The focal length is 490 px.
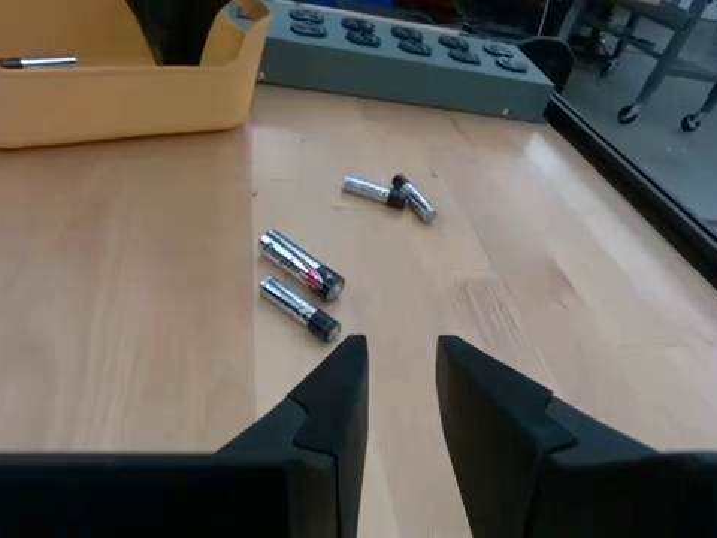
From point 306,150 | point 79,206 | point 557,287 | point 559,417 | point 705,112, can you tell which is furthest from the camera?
point 705,112

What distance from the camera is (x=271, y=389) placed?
195 mm

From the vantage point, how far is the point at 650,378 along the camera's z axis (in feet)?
0.799

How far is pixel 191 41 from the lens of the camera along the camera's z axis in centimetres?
31.3

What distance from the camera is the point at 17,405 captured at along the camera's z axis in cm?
16.9

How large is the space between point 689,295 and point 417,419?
0.726ft

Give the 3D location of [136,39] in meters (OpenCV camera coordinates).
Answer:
(-0.176, -0.182, 0.382)

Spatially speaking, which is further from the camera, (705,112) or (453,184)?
(705,112)

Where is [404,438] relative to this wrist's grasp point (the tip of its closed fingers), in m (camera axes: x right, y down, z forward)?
(0.008, 0.047, 0.081)

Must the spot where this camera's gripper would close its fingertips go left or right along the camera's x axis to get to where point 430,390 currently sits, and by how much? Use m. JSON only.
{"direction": "right", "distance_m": 0.021}

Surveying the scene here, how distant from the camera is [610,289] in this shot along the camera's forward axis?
296 millimetres

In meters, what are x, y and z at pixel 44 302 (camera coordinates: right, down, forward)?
(-0.134, 0.014, 0.204)

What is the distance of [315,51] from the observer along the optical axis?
41.1cm

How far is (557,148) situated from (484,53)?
0.130m

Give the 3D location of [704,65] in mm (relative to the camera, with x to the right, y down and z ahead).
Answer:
(2501, -1475, 3501)

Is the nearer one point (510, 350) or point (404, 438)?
point (404, 438)

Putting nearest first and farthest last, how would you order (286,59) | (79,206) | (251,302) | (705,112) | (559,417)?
1. (559,417)
2. (251,302)
3. (79,206)
4. (286,59)
5. (705,112)

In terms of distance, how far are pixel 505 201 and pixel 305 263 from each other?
0.597 ft

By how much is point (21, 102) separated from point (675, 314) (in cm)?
39.1

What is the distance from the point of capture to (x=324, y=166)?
1.116ft

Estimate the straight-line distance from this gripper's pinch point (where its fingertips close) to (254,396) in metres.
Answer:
0.101

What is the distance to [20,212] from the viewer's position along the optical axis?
24.3 centimetres

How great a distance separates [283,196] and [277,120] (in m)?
0.108

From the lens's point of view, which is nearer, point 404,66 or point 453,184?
point 453,184

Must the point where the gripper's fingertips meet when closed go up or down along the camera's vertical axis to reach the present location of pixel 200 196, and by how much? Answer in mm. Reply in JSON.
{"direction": "up", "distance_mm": 61}

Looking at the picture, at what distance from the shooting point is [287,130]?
36.8cm

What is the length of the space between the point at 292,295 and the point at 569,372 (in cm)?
13.9
